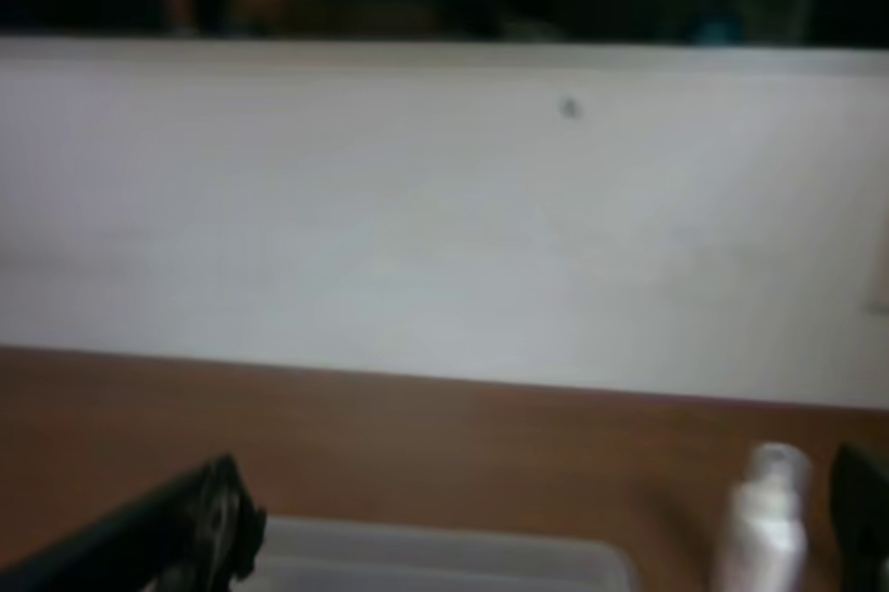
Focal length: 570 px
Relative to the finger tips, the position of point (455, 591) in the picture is lower.
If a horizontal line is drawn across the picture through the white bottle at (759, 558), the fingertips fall above it.
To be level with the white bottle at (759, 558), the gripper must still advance 19.5cm.
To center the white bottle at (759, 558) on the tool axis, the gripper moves 16.5cm right and 25.9cm down.
